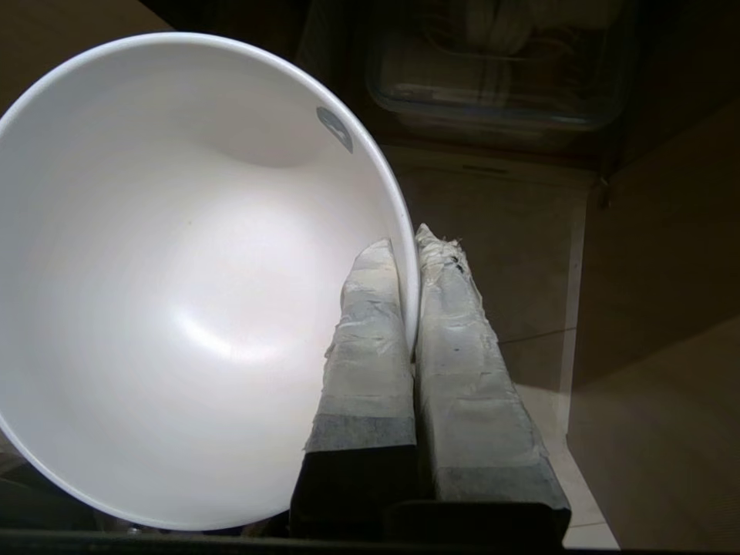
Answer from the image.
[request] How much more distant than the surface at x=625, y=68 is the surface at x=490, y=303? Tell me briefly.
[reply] The difference in camera distance, the surface at x=490, y=303 minus the surface at x=625, y=68, is 32.1 cm.
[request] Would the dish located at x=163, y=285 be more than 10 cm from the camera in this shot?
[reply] yes
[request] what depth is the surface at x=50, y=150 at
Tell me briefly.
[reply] Measured from the camera, the surface at x=50, y=150 is 12.8 cm away.
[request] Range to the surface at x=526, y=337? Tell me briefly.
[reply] The z-distance from the camera to the surface at x=526, y=337 is 84.9 cm.
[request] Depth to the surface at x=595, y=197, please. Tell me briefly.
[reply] The surface at x=595, y=197 lies at roughly 72.3 cm from the camera.
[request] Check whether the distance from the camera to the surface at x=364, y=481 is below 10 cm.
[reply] yes
